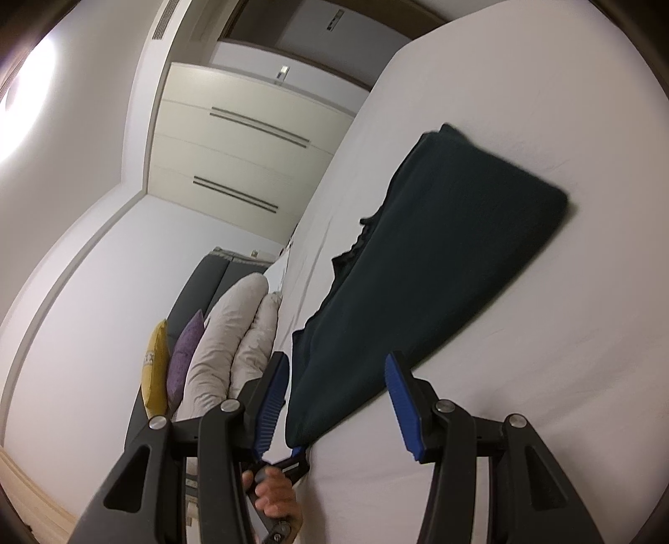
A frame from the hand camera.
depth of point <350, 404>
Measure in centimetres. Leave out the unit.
25.4
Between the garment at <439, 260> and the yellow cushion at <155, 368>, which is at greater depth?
yellow cushion
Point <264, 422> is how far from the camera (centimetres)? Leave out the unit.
7.5
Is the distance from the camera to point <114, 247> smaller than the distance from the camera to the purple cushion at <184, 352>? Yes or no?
No
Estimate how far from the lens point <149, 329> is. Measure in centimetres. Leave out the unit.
156.0
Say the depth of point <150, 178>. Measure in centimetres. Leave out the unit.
221.4
